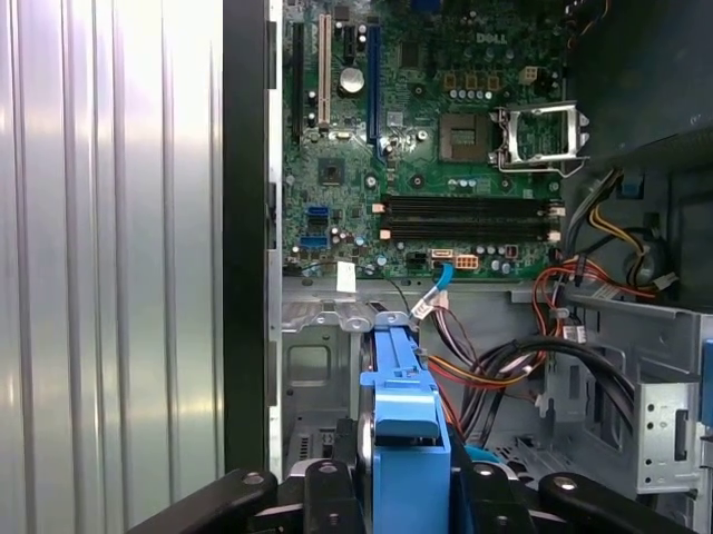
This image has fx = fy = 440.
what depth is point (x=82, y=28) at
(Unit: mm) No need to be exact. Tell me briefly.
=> 359 mm.
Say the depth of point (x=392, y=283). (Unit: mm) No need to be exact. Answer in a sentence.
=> That's 374 mm.
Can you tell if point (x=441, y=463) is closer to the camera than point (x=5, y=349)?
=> yes
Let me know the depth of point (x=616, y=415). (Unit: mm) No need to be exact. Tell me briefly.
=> 366 mm from the camera.
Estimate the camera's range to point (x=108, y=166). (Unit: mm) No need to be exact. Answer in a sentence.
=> It's 366 mm away.
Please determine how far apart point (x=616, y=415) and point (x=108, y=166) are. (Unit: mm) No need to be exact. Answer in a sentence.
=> They're about 475 mm apart.
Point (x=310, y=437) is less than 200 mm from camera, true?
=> no
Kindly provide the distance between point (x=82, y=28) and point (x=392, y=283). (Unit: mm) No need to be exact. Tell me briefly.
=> Straight line: 332 mm.
